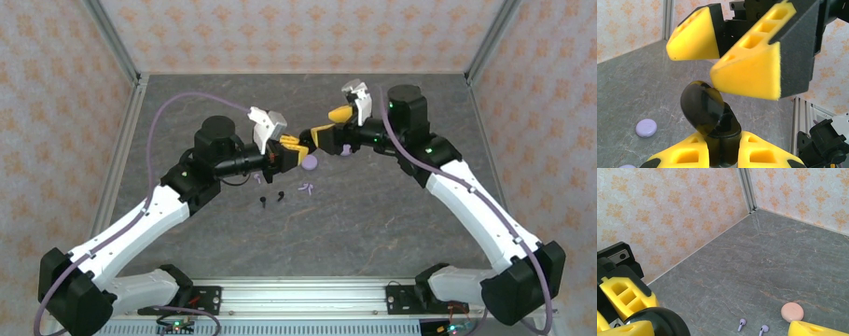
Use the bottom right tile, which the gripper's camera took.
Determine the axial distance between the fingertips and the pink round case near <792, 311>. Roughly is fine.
23 centimeters

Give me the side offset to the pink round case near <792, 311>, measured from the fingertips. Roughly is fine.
Right by 17 centimeters

